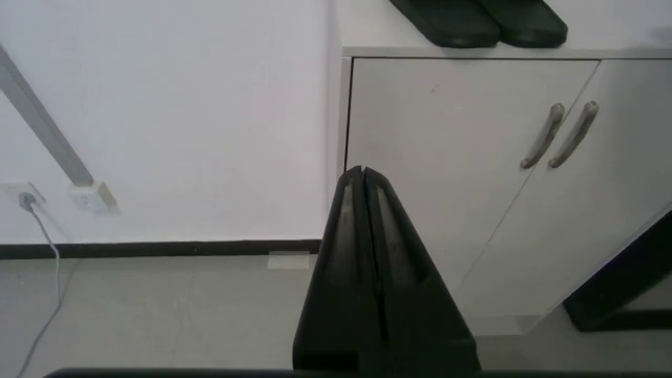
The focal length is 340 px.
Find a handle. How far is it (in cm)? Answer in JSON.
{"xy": [591, 108], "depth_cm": 34.0}
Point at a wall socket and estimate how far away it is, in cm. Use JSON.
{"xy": [17, 188], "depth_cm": 72.9}
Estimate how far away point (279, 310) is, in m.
0.858
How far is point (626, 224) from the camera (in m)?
0.510
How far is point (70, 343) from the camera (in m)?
0.782
